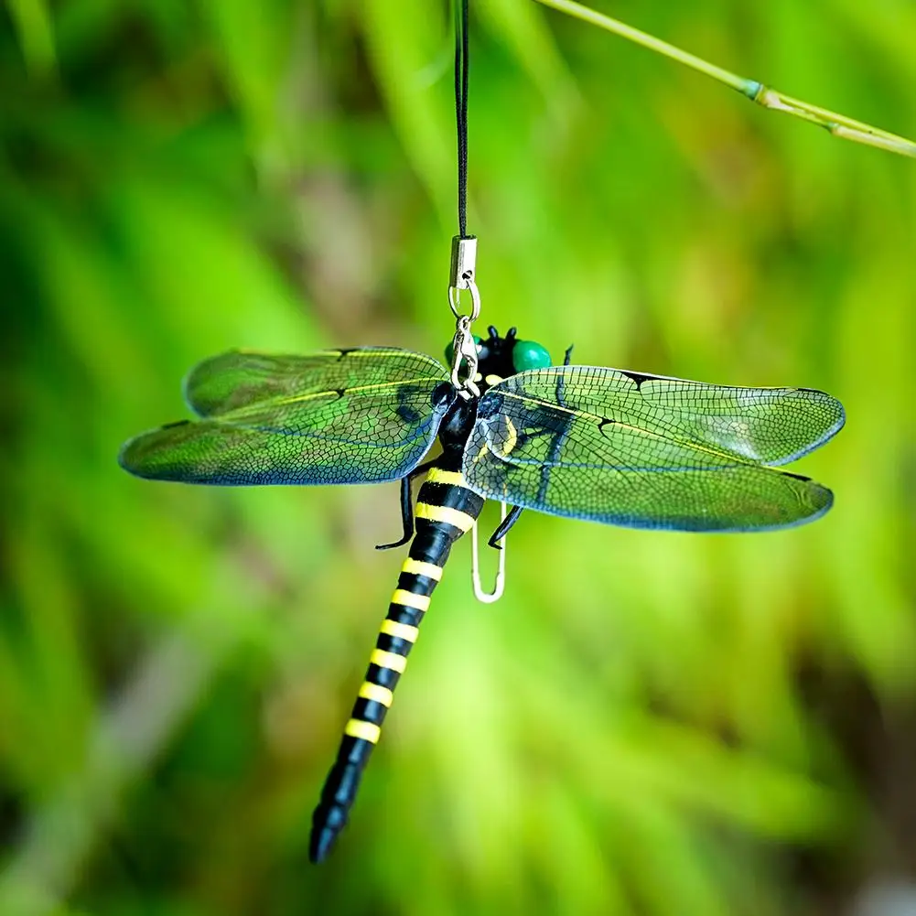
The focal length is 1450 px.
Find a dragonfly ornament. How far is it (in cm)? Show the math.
Position in the image: (488, 459)
Endpoints: (130, 470), (839, 425)
Size in pixels = sqrt((839 - 130)^2 + (470 - 425)^2) = 710 px
Real size ≈ 12.7 cm
Distance from the camera = focal length * real size / size in pixels = 1450 * 12.7 / 710 = 25.9 cm
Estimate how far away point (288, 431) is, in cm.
27.2
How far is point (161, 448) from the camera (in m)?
0.273
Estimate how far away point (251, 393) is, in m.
0.288
